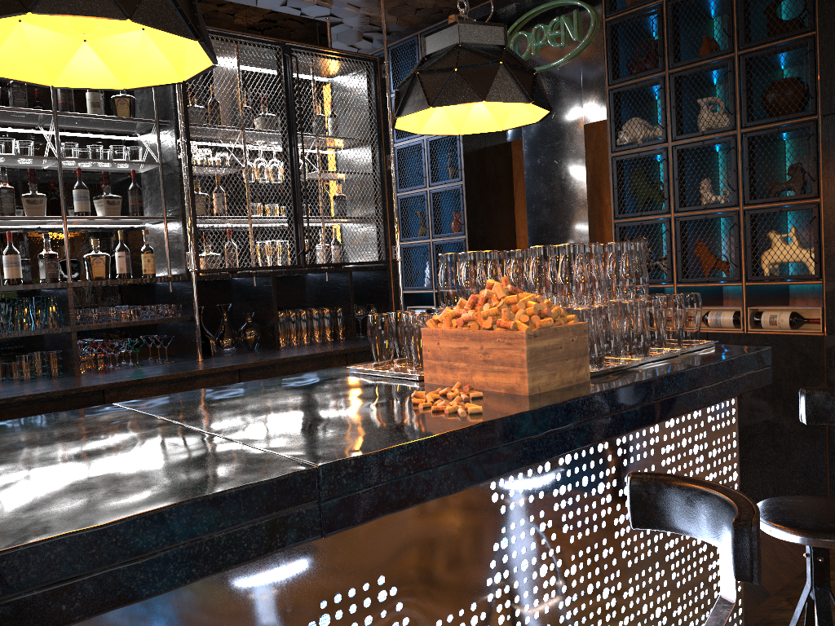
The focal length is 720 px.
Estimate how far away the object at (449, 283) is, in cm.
279.0
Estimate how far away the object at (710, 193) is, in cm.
442.6
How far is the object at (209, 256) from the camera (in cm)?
467.9
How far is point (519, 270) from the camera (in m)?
2.845
